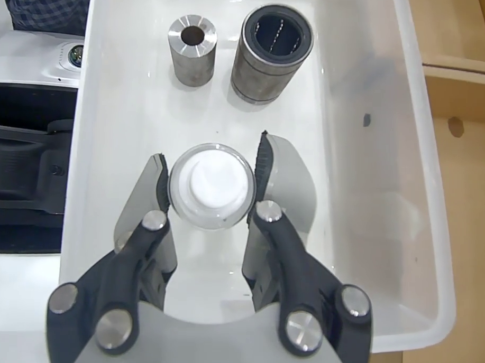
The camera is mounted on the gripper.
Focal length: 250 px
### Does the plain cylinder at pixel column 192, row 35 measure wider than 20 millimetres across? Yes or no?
Yes

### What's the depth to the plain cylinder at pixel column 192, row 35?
20.0 centimetres

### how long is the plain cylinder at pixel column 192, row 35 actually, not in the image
6.0 centimetres

